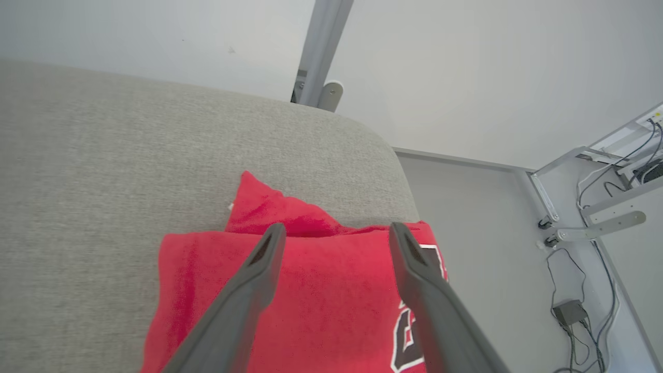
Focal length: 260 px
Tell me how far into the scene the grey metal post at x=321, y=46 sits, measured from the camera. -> Along the camera's viewing axis, the grey metal post at x=321, y=46 is 391 mm out.
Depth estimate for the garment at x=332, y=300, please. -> The garment at x=332, y=300 has a depth from the camera of 160 mm.
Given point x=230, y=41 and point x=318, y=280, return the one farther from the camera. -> Comparing point x=318, y=280 and point x=230, y=41, the more distant object is point x=230, y=41.
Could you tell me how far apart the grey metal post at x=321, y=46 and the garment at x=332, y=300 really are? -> As the crow flies, the grey metal post at x=321, y=46 to the garment at x=332, y=300 is 382 mm.
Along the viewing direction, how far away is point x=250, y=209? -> The scene depth at point x=250, y=209 is 225 mm.
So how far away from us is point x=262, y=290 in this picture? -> The distance between the lens and point x=262, y=290 is 80 mm.
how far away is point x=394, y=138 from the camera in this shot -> The camera is separated from point x=394, y=138 by 679 mm.
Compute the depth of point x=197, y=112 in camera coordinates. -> The distance from the camera to point x=197, y=112 is 276 mm.
